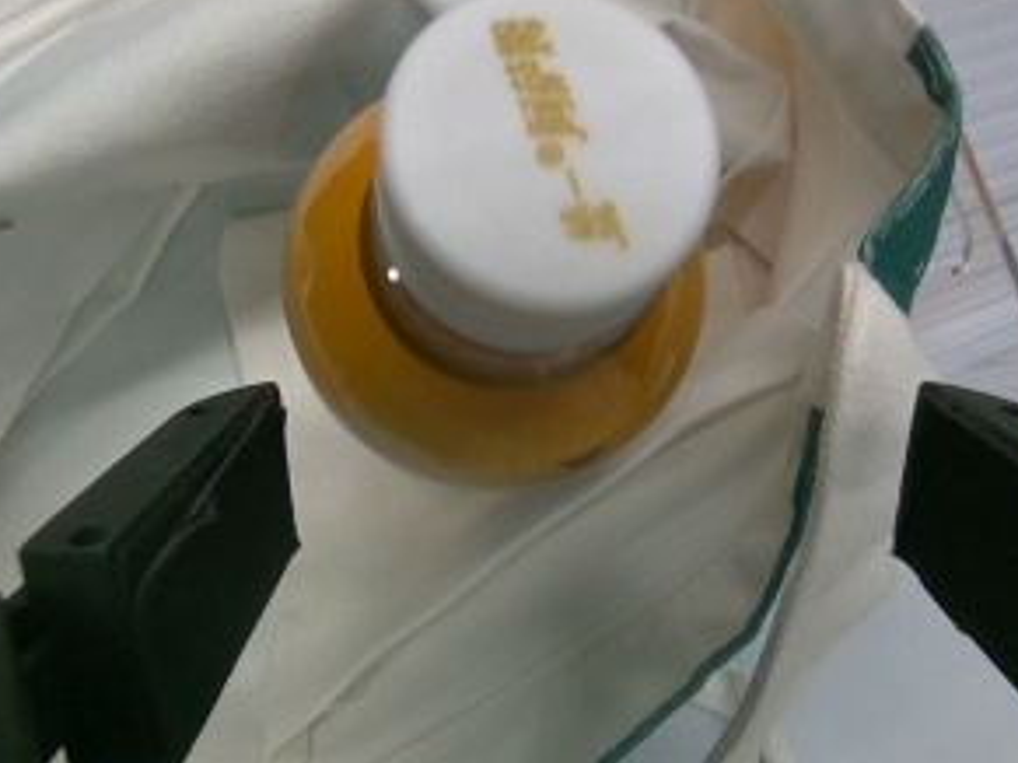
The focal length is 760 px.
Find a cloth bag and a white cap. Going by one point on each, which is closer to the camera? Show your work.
Cloth bag: pixel (61, 117), depth ~ 12.5 cm
White cap: pixel (547, 183), depth ~ 6.2 cm
Comparison: 6.2 < 12.5
Answer: white cap
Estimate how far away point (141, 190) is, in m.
0.17
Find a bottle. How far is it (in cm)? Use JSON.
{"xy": [505, 204], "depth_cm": 6.1}
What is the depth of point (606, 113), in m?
0.06
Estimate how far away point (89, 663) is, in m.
0.06
